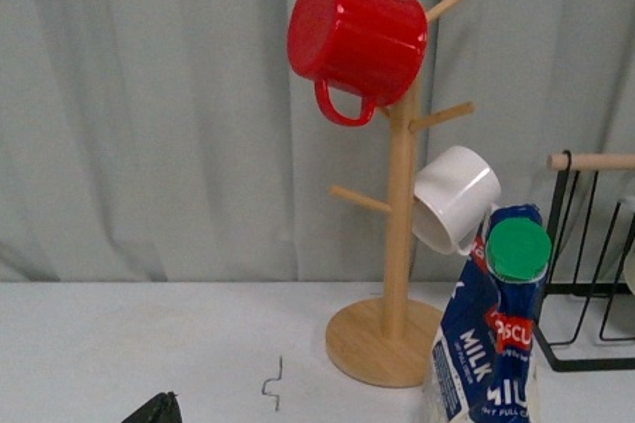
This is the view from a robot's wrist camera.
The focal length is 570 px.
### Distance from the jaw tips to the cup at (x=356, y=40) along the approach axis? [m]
0.292

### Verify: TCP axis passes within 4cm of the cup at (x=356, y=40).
yep

